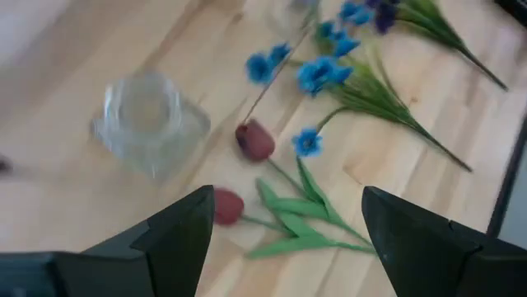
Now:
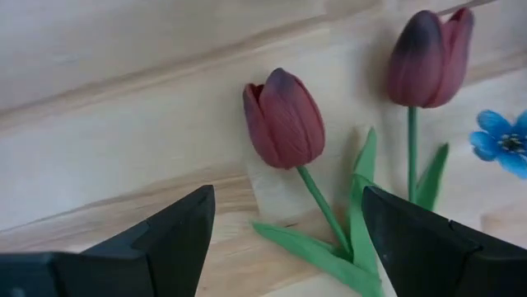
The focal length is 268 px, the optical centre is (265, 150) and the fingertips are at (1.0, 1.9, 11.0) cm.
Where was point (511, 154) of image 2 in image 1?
[311, 148]
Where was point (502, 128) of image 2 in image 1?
[301, 139]
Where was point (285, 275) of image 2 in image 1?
[278, 269]
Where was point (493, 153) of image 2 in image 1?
[305, 152]
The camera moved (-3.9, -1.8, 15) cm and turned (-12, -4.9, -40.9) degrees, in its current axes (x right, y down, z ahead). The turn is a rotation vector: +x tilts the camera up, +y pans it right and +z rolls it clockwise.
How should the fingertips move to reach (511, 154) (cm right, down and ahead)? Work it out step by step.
In image 1: (311, 148)
Lens distortion: small
Corrected for the turn = (311, 148) rotated by (12, 4.9, 40.9) degrees = (343, 135)
Disparity in x = 343 - 511 = -168 px
Pixels from centre = 343 - 265 = 78 px
Depth = (focal length * move right - pixels from centre * move ahead) / disparity = (268 * (-3.9) - 78 * 15) / (-168) = (-1045.2 - 1170) / (-168) = -2215.2 / (-168) = 13.2 cm
Right of the camera ≈ 12.3 cm
Down from the camera ≈ 0.2 cm
Offset = (right, down, depth) - fingertips = (12.3, 0.2, 13.2) - (1.0, 1.9, 11.0) = (11.3, -1.7, 2.2) cm
Would closing now pinch that exact spot? no
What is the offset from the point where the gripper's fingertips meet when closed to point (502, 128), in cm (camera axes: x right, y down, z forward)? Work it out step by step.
In image 1: (301, 139)
Lens distortion: small
Corrected for the turn = (301, 139) rotated by (12, 4.9, 40.9) degrees = (342, 121)
Disparity in x = 342 - 502 = -160 px
Pixels from centre = 342 - 265 = 77 px
Depth = (focal length * move right - pixels from centre * move ahead) / disparity = (268 * (-3.9) - 77 * 15) / (-160) = (-1045.2 - 1155) / (-160) = -2200.2 / (-160) = 13.8 cm
Right of the camera ≈ 12.4 cm
Down from the camera ≈ -1.2 cm
Offset = (right, down, depth) - fingertips = (12.4, -1.2, 13.8) - (1.0, 1.9, 11.0) = (11.4, -3.1, 2.8) cm
Would closing now pinch that exact spot? no
